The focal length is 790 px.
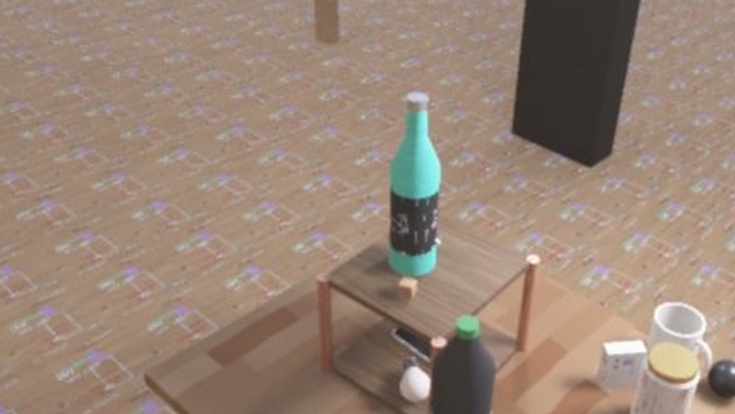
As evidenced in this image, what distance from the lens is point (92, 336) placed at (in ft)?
7.785

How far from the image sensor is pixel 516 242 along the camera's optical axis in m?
2.722

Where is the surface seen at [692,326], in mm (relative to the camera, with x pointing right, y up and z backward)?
(588, -217, -1370)

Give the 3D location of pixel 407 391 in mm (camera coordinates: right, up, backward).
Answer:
(67, -301, -1288)

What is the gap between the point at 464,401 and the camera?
1.055m

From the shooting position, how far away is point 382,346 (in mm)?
1426

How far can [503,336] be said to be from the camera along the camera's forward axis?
1.440m

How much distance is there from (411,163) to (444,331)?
255mm

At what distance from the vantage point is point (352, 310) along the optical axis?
152.8 centimetres

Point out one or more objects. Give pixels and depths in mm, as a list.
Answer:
- bottle [459,413]: 1068 mm
- ball [727,377]: 1279 mm

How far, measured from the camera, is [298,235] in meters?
2.770

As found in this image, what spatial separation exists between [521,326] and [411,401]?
0.243 metres

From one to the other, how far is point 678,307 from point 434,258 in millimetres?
469

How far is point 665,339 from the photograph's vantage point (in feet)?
4.341
